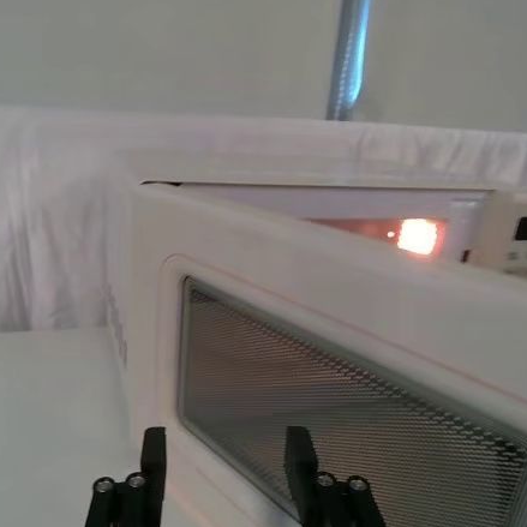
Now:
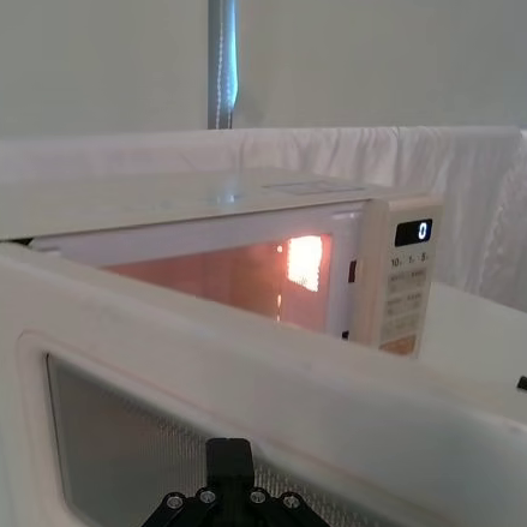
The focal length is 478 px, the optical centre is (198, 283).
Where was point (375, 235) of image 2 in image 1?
[494, 226]
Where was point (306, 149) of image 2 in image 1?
[426, 148]
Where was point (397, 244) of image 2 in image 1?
[517, 238]
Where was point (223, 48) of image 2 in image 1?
[352, 45]
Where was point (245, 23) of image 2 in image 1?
[377, 21]
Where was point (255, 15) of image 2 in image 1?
[388, 12]
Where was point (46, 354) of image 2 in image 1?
[185, 277]
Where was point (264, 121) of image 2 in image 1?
[384, 120]
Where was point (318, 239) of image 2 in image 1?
[434, 224]
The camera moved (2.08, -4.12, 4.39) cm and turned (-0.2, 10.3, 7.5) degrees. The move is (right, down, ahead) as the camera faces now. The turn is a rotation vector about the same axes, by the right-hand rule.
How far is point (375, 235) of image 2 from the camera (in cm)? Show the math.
In image 1: (494, 226)
Lens distortion: small
Corrected for the turn = (494, 226) rotated by (0.2, -10.3, -7.5) degrees = (377, 200)
Parallax in y = 200 − 235 = -35 px
Pixels from centre = 200 − 283 = -83 px
Depth = (focal length × move down − pixels from centre × move ahead) ÷ parallax = (478 × (-4.12) − (-83) × 4.39) ÷ (-35) = (-1969.36 − (-364.37)) ÷ (-35) = -1604.99 ÷ (-35) = 45.9 cm
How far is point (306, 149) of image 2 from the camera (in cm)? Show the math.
In image 1: (426, 148)
Lens distortion: small
Corrected for the turn = (426, 148) rotated by (0.2, -10.3, -7.5) degrees = (310, 133)
Parallax in y = 133 − 149 = -16 px
Pixels from centre = 133 − 283 = -150 px
Depth = (focal length × move down − pixels from centre × move ahead) ÷ parallax = (478 × (-4.12) − (-150) × 4.39) ÷ (-16) = (-1969.36 − (-658.5)) ÷ (-16) = -1310.86 ÷ (-16) = 81.9 cm
